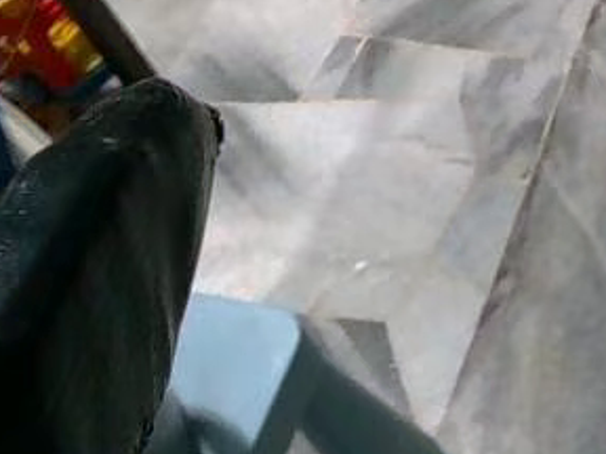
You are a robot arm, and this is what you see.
Between the red toy located at [26, 32] and the small light-blue stool located at [276, 423], how far is it?
1) 0.27 m 2) 0.15 m 3) 0.89 m 4) 0.48 m
Answer: 3) 0.89 m
Between the spot at pixel [466, 387] and the spot at pixel [270, 53], how far is it?
1) 0.59 m 2) 2.03 m 3) 0.89 m 4) 1.34 m
Answer: 1) 0.59 m
Between the spot at pixel [413, 318] and the spot at pixel [583, 442], how far is it?
1) 0.21 m 2) 0.12 m 3) 0.07 m
Answer: 1) 0.21 m
Between the spot at pixel [325, 15] and the spot at pixel [600, 360], how far is it?
1) 0.94 m 2) 0.65 m
Answer: 2) 0.65 m
For this image, determine the depth of the red toy located at [26, 32].
1) 0.63 m 2) 1.25 m
Answer: 2) 1.25 m
What's the distance to the small light-blue stool located at [276, 423] from the camera position?
1) 0.40 m 2) 0.56 m 3) 0.28 m
Answer: 2) 0.56 m
Which is the more faraway one, the spot at pixel [426, 141] or the spot at pixel [270, 53]?
1) the spot at pixel [270, 53] 2) the spot at pixel [426, 141]
Answer: 1) the spot at pixel [270, 53]
how far away is the spot at pixel [600, 360] from the camera in this shot
1) 3.28 m 2) 1.25 m 3) 2.03 m 4) 0.77 m
Answer: 4) 0.77 m
